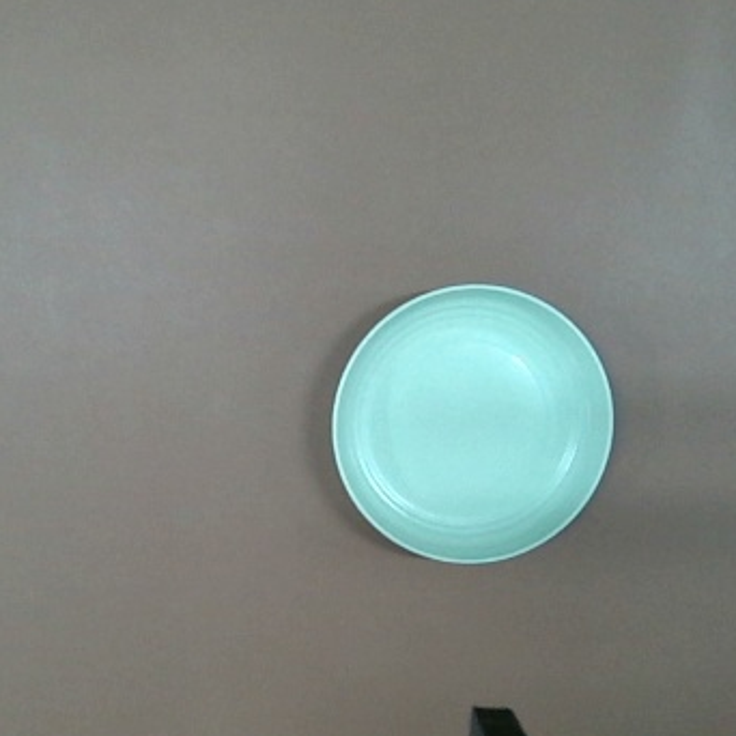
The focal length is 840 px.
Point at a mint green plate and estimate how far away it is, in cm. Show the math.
Pixel: (474, 414)
Edge pixels: (334, 423), (612, 423)
Span in the image = 612 - 334 = 278 px
Actual span ~ 19.8 cm
Depth = focal length * actual span / span in the image = 840 * 19.8 / 278 = 59.8 cm
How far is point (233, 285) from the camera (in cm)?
61.0
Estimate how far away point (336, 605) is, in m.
0.641
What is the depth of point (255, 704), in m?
0.653
